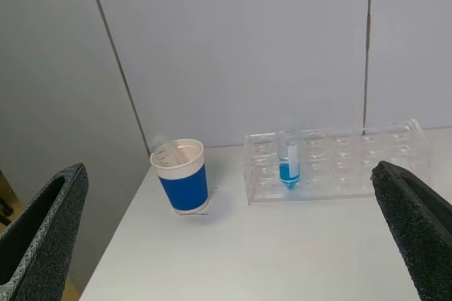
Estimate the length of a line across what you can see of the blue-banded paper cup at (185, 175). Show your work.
Physical size: about 6.7 cm
Endpoints: (163, 187), (204, 166)
Size in the image = sqrt((204 - 163)^2 + (187 - 166)^2) = 46 px
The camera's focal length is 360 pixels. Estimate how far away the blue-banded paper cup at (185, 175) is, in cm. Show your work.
Depth = focal length * physical size / size in the image = 360 * 6.7 / 46 = 52.4 cm
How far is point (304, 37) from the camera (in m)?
0.560
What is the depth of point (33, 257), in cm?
8.2
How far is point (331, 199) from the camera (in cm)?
51.5
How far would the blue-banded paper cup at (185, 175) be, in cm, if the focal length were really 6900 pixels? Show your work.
Depth = focal length * physical size / size in the image = 6900 * 6.7 / 46 = 1005.0 cm
